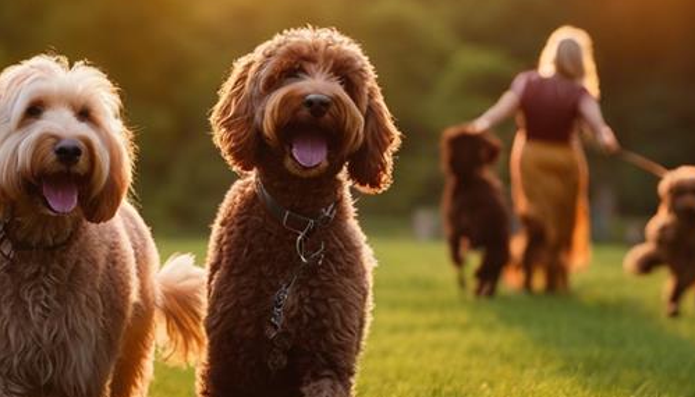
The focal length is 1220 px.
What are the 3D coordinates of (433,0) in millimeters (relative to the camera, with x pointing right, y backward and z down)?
(3607, -52178, -8330)

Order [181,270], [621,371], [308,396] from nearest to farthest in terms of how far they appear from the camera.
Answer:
[308,396], [181,270], [621,371]

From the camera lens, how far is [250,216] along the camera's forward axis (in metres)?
5.29

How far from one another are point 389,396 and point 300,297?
2.35 meters

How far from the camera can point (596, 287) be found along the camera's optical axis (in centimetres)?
1606

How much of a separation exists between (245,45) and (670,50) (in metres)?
17.4

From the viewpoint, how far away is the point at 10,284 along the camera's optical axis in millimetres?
5143

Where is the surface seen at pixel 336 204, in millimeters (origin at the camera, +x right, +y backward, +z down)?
(-50, -5333, 25)

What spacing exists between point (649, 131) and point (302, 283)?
3697 centimetres

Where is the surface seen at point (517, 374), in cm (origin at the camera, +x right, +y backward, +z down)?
(112, -815, 116)

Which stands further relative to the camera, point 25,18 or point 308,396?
point 25,18

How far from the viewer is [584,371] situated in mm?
8443

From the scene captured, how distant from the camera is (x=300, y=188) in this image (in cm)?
522

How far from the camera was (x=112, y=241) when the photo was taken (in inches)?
220

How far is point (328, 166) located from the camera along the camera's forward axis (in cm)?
520

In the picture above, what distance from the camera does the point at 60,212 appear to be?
193 inches

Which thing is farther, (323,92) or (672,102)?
(672,102)

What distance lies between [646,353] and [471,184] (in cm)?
447

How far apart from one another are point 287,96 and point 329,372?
116cm

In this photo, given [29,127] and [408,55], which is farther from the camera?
[408,55]

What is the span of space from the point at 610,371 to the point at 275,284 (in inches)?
157

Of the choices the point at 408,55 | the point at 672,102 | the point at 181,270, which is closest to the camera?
the point at 181,270

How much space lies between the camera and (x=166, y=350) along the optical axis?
22.3ft
